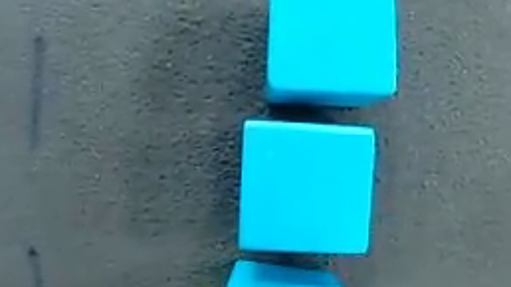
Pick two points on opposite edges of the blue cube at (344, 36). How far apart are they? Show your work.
Physical size ≈ 3.0 cm
Opposite edges: (270, 36), (397, 36)
Size in pixels = 397 - 270 = 127 px
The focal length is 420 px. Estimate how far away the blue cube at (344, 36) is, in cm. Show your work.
Depth = focal length × physical size / size in pixels = 420 × 3.0 / 127 = 9.9 cm
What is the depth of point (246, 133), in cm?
9.3
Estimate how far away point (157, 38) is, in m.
0.122
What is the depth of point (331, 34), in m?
0.093
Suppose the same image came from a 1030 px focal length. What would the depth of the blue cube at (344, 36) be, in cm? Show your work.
Depth = focal length × physical size / size in pixels = 1030 × 3.0 / 127 = 24.3 cm
